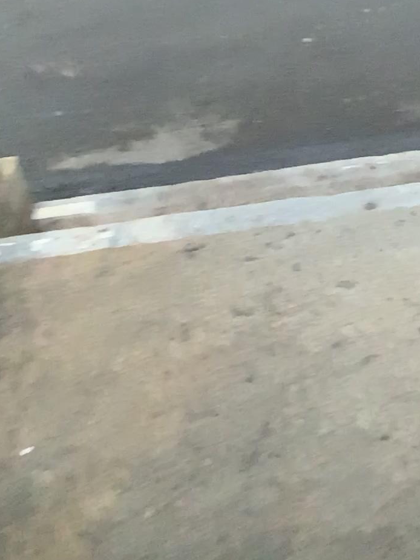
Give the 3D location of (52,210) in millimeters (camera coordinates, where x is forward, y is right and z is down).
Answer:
(2463, -404, -179)

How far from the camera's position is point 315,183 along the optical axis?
2.25m

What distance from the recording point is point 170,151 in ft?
8.52

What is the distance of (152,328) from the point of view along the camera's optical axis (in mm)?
1843

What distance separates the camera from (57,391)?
1.77 m

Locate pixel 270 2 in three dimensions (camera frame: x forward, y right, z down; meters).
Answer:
(3.24, 0.21, -0.96)

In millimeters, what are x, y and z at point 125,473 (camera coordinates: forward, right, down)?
(1599, -137, 312)

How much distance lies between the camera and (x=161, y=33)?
10.5 feet

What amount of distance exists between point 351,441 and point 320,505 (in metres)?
0.13

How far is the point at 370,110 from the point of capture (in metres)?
2.59

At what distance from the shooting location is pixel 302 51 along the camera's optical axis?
2929 mm

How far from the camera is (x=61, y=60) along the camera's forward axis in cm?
315

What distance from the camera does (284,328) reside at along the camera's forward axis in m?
1.78
